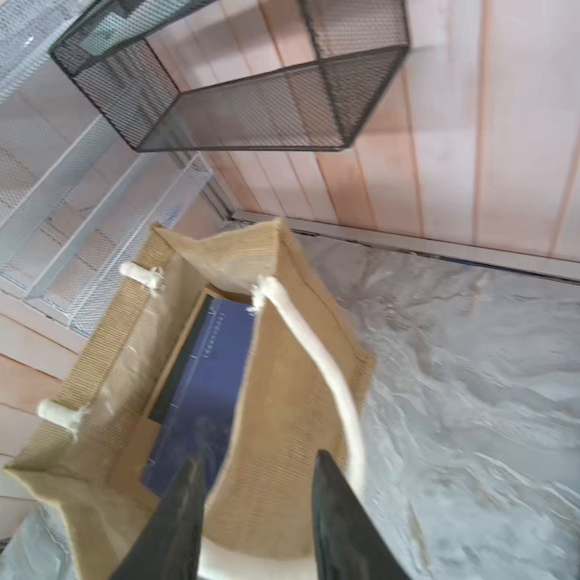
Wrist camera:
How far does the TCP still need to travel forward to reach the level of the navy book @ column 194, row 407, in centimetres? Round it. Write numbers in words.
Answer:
Sixteen centimetres.
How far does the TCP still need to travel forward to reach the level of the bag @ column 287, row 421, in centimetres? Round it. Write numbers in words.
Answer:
Eleven centimetres.
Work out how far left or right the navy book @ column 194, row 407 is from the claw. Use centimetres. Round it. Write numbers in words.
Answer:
Seven centimetres left.
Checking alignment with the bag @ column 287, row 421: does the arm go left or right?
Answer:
Right.
